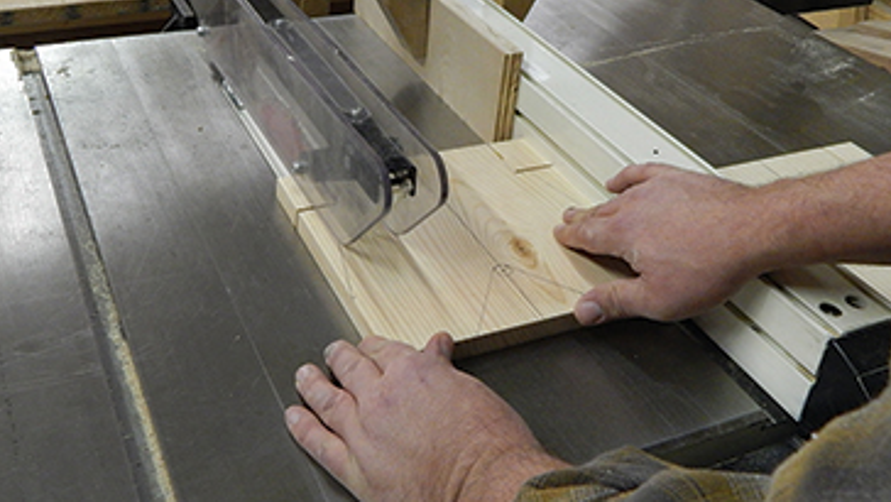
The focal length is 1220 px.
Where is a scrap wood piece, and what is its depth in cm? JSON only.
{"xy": [466, 258], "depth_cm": 82.7}
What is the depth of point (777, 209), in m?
0.761
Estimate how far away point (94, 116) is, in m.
0.985
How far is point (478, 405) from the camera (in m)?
0.696
